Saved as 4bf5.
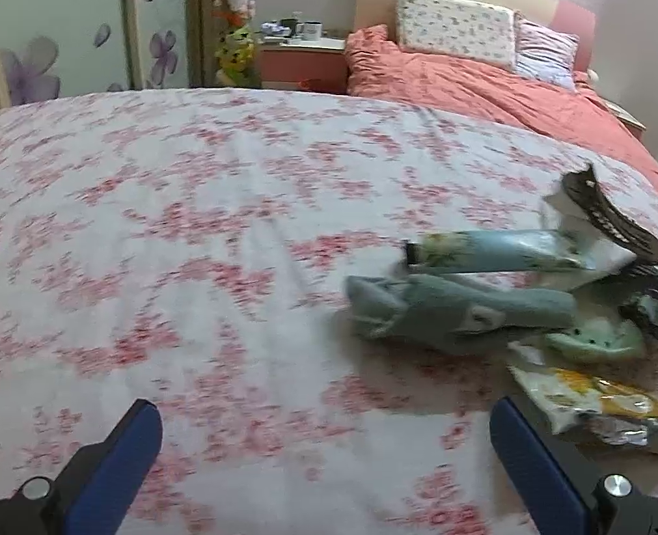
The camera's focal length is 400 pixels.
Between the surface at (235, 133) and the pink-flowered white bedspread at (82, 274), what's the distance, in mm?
199 mm.
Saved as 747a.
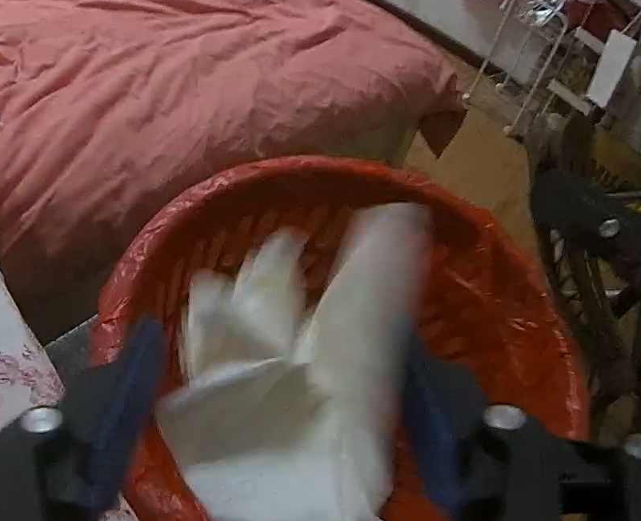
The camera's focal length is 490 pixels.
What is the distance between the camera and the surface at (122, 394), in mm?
88 mm.
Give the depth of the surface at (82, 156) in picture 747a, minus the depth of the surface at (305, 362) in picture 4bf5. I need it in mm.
402 mm.
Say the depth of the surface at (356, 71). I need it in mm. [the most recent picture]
913 mm.
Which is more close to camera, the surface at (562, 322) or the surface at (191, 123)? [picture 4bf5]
The surface at (562, 322).
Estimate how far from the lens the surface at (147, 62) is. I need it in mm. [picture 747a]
743 mm.
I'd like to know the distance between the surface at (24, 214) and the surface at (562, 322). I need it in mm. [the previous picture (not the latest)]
370 mm.
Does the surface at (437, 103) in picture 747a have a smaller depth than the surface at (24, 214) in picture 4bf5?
Nope.
